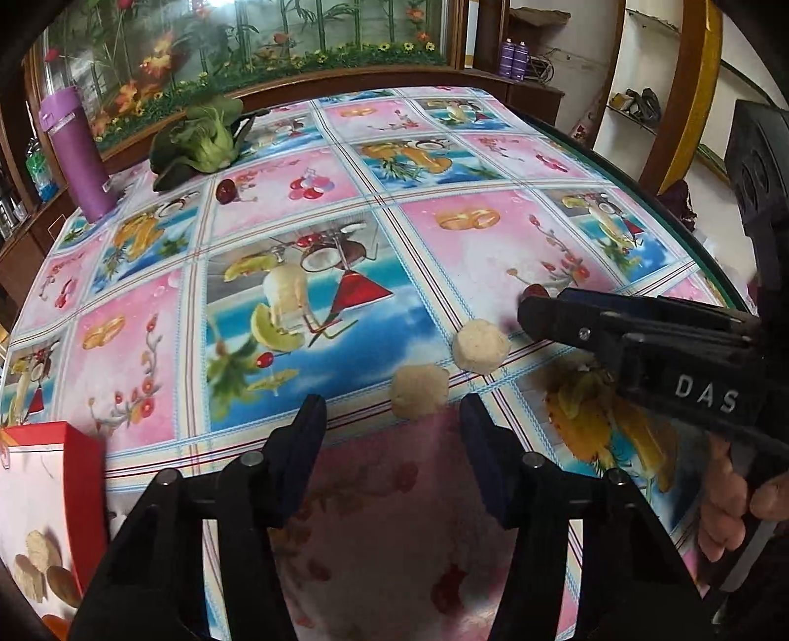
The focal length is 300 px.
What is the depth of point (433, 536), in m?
0.10
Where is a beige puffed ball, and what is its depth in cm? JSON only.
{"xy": [481, 345], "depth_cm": 13.3}
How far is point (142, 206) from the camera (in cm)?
24.9
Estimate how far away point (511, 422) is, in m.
0.12
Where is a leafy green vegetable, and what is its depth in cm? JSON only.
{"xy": [198, 143], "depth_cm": 23.3}
